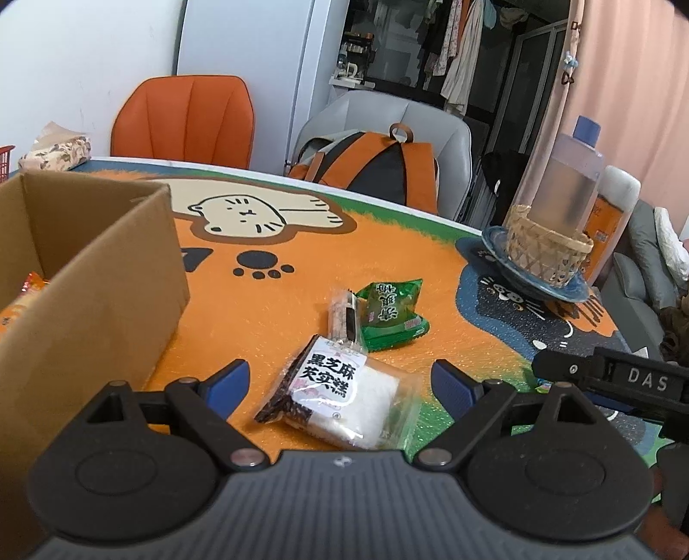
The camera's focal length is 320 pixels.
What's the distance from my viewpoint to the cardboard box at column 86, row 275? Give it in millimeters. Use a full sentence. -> The camera sees the cardboard box at column 86, row 275 at a depth of 89 mm.
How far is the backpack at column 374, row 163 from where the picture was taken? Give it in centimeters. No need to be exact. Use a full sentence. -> The backpack at column 374, row 163 sits 69 cm from the camera.
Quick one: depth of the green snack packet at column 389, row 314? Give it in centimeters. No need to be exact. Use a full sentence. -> From where the picture was taken, the green snack packet at column 389, row 314 is about 22 cm away.
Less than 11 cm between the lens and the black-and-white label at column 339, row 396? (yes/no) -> No.
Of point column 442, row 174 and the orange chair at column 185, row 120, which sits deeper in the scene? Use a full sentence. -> Out of point column 442, row 174 and the orange chair at column 185, row 120, the one further from the camera is the orange chair at column 185, row 120.
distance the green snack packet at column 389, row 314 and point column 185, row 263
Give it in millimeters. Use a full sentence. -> The distance from the green snack packet at column 389, row 314 to point column 185, row 263 is 179 mm.
